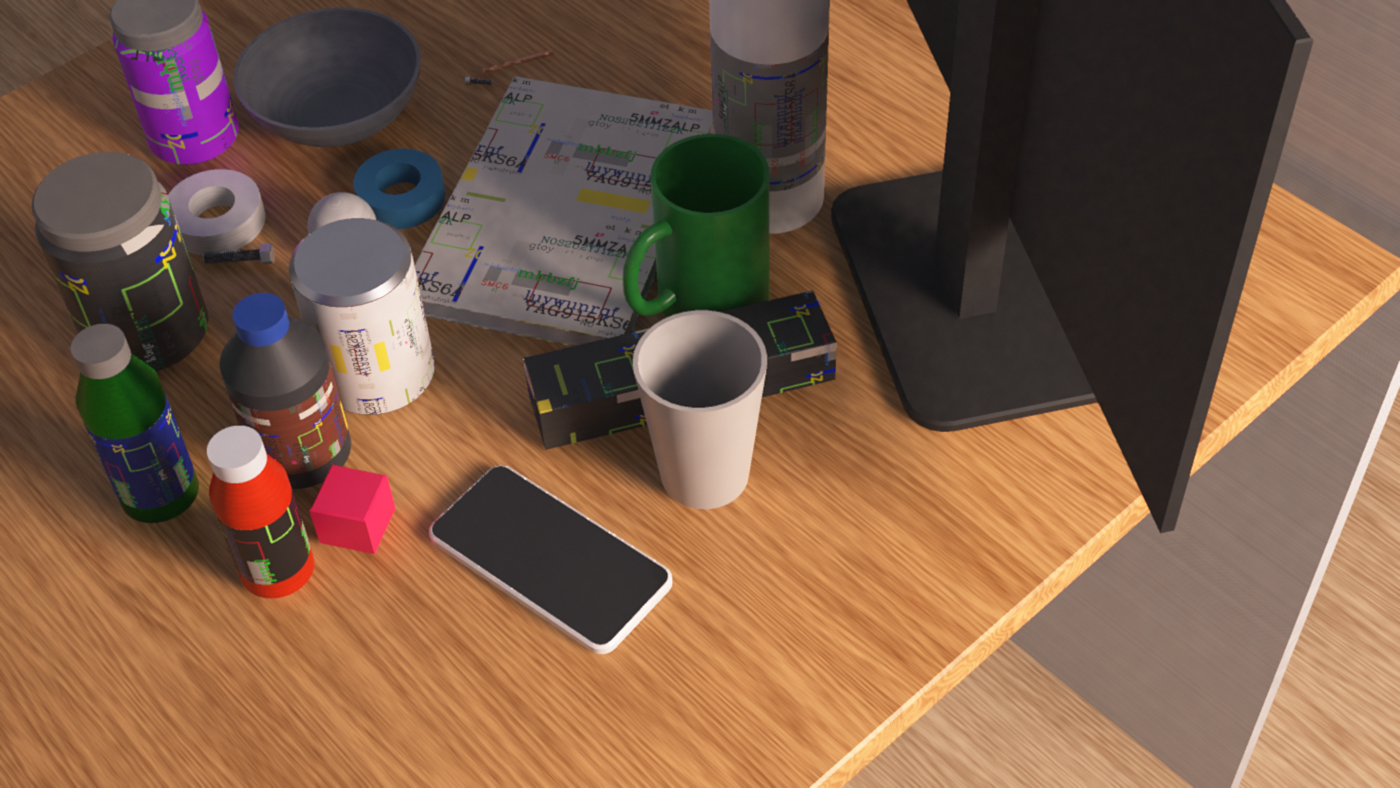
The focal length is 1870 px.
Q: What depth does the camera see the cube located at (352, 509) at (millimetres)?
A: 1099 millimetres
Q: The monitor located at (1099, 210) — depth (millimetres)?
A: 998 millimetres
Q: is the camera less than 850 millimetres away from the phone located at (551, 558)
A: no
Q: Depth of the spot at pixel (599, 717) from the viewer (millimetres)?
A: 1046 millimetres
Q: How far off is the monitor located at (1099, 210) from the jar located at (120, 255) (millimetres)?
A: 580 millimetres
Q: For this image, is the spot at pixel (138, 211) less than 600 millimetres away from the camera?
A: no
